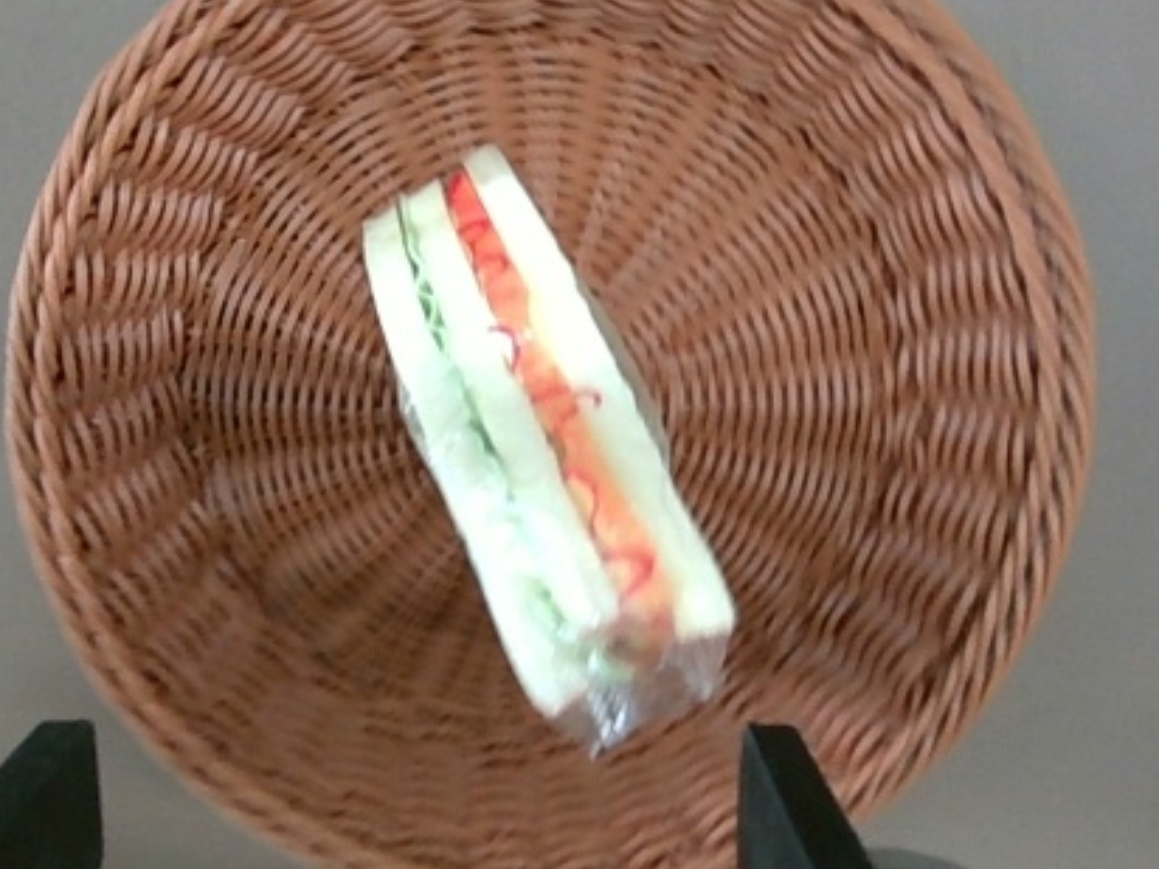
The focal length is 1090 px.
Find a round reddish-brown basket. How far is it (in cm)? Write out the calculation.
Position in the image: (164, 265)
Endpoints: (9, 382), (1092, 382)
Apparent size = 1092 − 9 = 1083 px
Actual size ≈ 28.7 cm
Depth = focal length × actual size / apparent size = 1090 × 28.7 / 1083 = 28.9 cm
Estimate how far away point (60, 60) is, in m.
0.329
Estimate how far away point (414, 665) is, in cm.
34.7
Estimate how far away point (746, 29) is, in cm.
29.6
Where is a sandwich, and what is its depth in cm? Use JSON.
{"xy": [541, 451], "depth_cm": 24.8}
